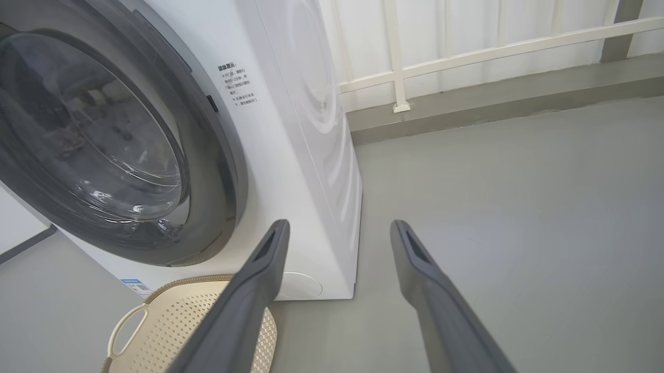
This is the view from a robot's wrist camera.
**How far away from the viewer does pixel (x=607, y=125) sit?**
74 centimetres

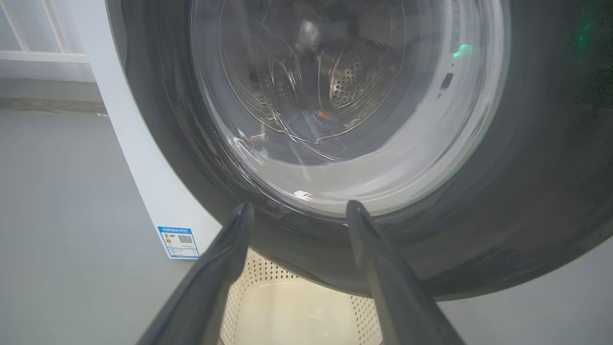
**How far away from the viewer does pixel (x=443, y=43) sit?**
31 centimetres

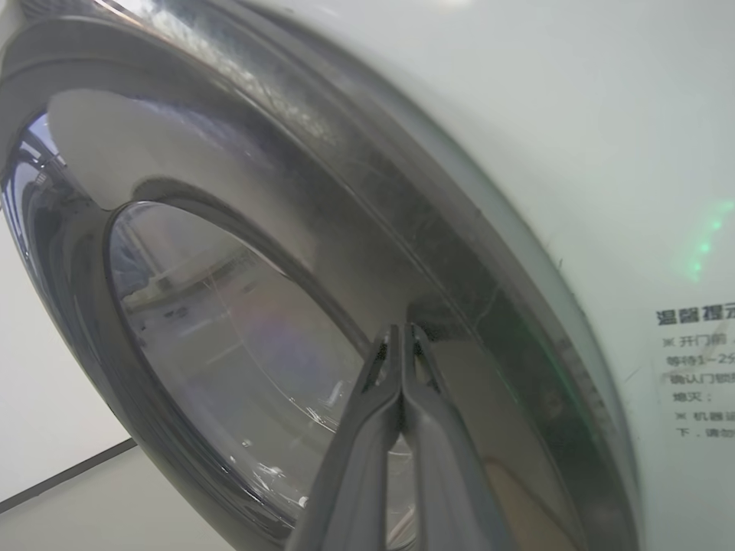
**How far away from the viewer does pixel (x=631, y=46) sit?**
7 centimetres

